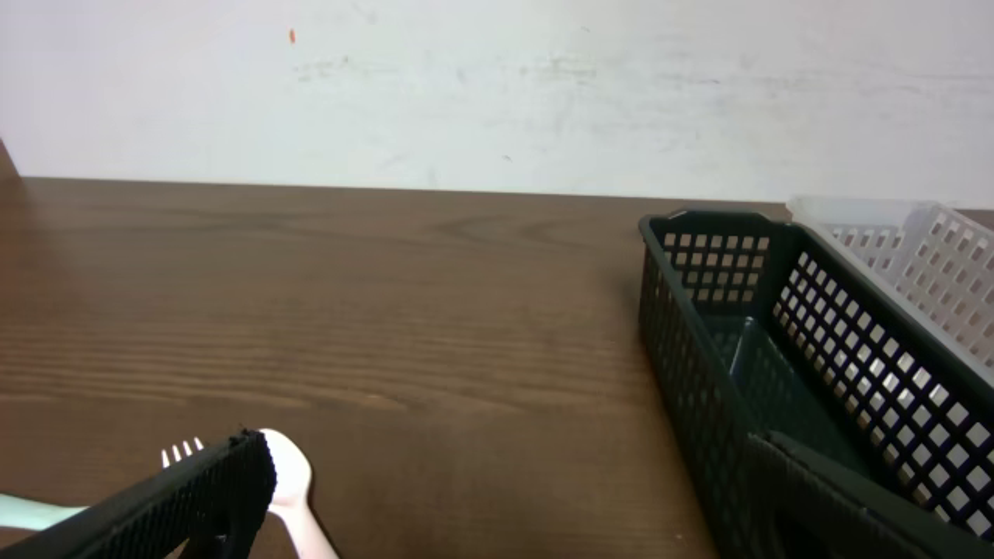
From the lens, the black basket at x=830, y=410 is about 12.7 in away.
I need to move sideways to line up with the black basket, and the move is 8.3 in to the right.
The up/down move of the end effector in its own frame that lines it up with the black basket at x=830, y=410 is 5.7 in down.
